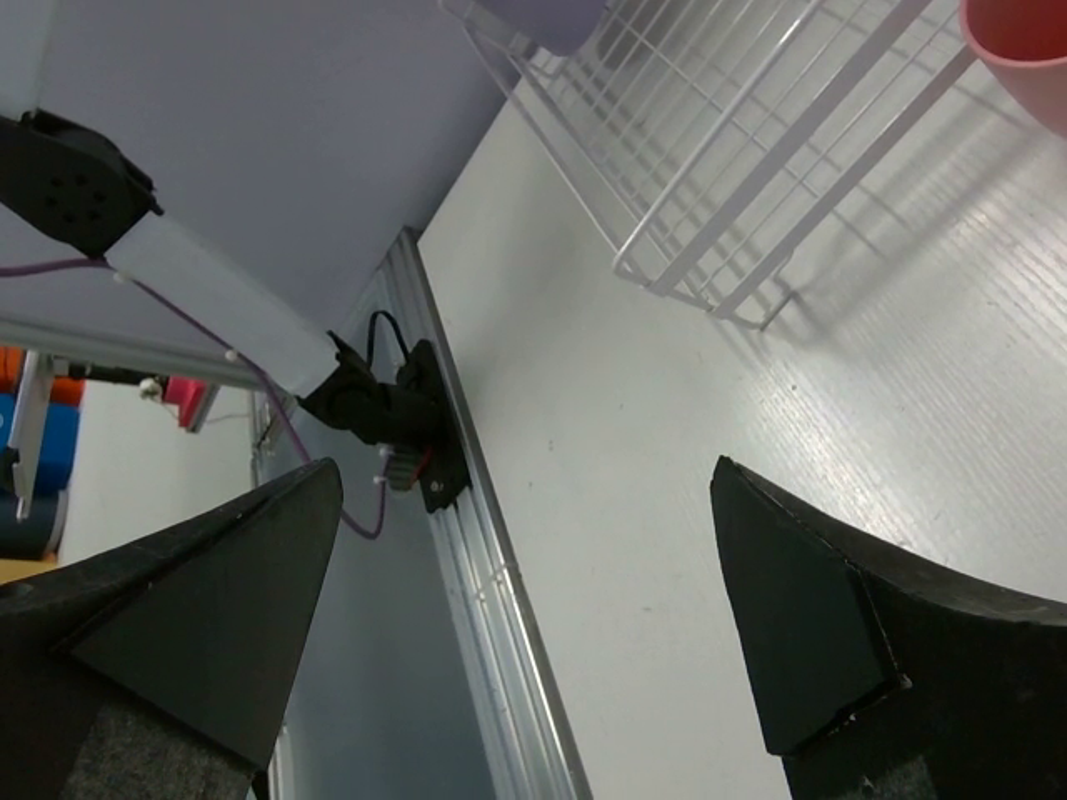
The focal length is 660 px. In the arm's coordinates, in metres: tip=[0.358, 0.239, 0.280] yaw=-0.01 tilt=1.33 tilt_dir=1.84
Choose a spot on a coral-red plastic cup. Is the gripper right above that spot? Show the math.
Coral-red plastic cup: pixel (1017, 34)
Spot straight below the gripper: (953, 552)
Error right in the picture: about 0.086 m
Error up in the picture: about 0.198 m
Picture right, in the arm's axes = (cos(yaw), sin(yaw)) = (cos(-0.01), sin(-0.01)) = (1.000, -0.010)
Picture up, in the arm's axes = (-sin(yaw), cos(yaw)) = (0.010, 1.000)
Move = error right * picture right + error up * picture up = 0.086 * (1.000, -0.010) + 0.198 * (0.010, 1.000) = (0.088, 0.197) m
Goal = tip + move = (0.358, 0.239) + (0.088, 0.197) = (0.446, 0.436) m
Length of the move = sqrt(0.088^2 + 0.197^2) = 0.216 m
Lined up (within 0.02 m)? 0.216 >= 0.02, so no
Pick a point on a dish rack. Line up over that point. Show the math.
Dish rack: pixel (697, 199)
Spot straight below the gripper: (953, 552)
Error right in the picture: about -0.123 m
Error up in the picture: about 0.262 m
Picture right, in the arm's axes = (cos(yaw), sin(yaw)) = (cos(-0.01), sin(-0.01)) = (1.000, -0.010)
Picture up, in the arm's axes = (-sin(yaw), cos(yaw)) = (0.010, 1.000)
Move = error right * picture right + error up * picture up = -0.123 * (1.000, -0.010) + 0.262 * (0.010, 1.000) = (-0.120, 0.263) m
Goal = tip + move = (0.358, 0.239) + (-0.120, 0.263) = (0.238, 0.502) m
Length of the move = sqrt((-0.120)^2 + 0.263^2) = 0.289 m
Lined up before moving (within 0.02 m)? 0.289 >= 0.02, so no
